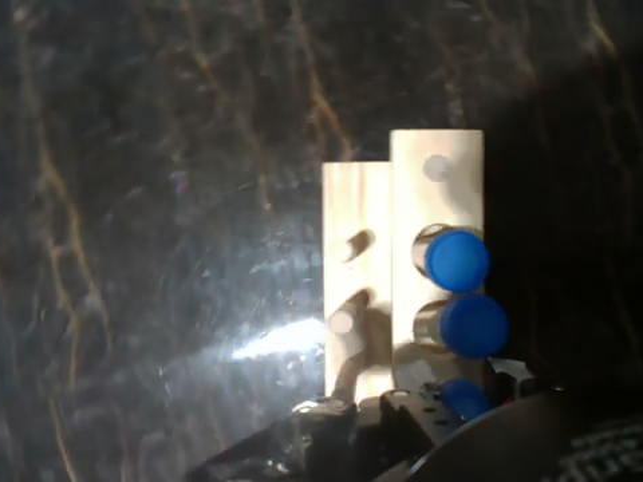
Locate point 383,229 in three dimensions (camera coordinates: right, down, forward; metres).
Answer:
(0.031, -0.006, 0.298)

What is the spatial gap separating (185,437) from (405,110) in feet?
0.67

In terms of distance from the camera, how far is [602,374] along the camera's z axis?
0.979ft

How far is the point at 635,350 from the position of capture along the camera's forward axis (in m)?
0.30

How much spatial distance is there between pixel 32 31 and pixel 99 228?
0.11m

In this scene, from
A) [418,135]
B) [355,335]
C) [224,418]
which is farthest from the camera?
[224,418]

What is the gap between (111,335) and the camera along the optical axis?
0.32 m

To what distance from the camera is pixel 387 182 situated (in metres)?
0.30

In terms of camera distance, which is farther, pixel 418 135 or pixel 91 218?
pixel 91 218

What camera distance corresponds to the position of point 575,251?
11.91 inches

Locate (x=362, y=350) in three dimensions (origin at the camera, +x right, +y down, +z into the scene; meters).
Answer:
(0.020, 0.053, 0.295)

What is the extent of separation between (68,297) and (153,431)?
82 mm

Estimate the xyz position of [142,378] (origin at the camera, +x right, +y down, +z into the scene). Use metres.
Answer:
(-0.092, 0.071, 0.319)

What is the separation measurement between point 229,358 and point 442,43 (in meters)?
0.20

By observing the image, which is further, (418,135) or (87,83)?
(87,83)

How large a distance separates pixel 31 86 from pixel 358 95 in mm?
173

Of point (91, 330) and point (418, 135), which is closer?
point (418, 135)

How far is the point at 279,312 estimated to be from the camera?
0.31 m

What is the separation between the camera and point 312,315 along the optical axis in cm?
31.3

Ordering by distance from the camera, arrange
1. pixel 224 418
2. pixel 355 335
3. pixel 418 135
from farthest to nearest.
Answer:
1. pixel 224 418
2. pixel 355 335
3. pixel 418 135

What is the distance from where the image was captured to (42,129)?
0.33 meters

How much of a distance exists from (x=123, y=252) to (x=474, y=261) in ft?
0.65

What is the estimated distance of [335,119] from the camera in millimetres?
316
